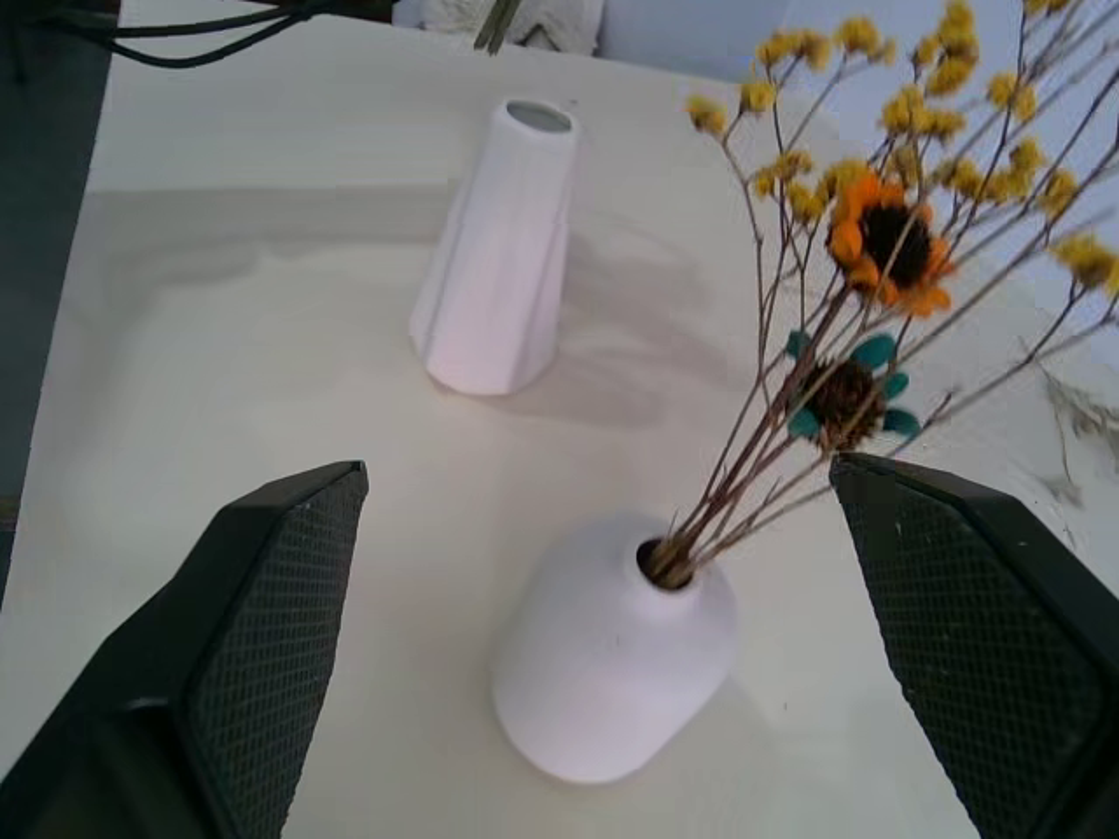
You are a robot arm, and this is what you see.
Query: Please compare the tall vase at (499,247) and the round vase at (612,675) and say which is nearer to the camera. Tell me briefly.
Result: The round vase is in front.
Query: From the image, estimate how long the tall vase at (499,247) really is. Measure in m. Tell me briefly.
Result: Looks like 0.146 m.
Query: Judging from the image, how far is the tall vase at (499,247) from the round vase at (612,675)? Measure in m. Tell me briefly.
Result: 0.199 m
